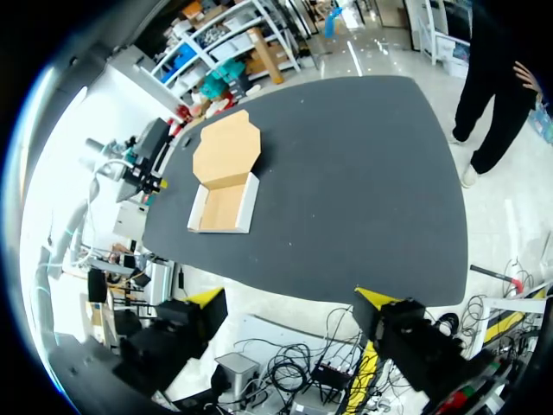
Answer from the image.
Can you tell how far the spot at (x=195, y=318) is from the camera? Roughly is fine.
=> roughly 0.06 meters
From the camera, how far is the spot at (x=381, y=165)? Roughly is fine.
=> roughly 0.33 meters
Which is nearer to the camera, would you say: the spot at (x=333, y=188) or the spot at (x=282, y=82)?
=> the spot at (x=333, y=188)
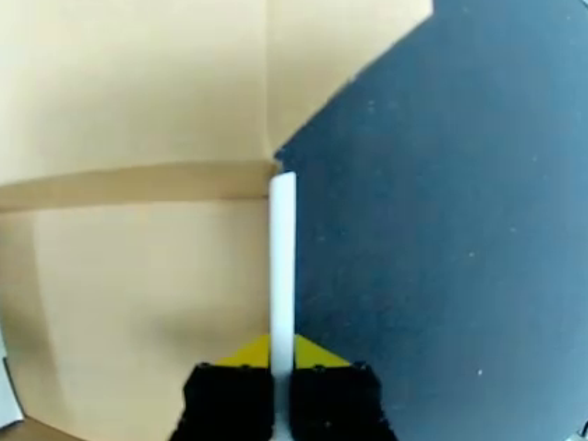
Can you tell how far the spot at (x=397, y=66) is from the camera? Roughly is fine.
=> roughly 0.12 meters
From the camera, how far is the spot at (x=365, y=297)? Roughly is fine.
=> roughly 0.12 meters
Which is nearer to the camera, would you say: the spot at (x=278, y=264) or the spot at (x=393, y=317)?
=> the spot at (x=278, y=264)
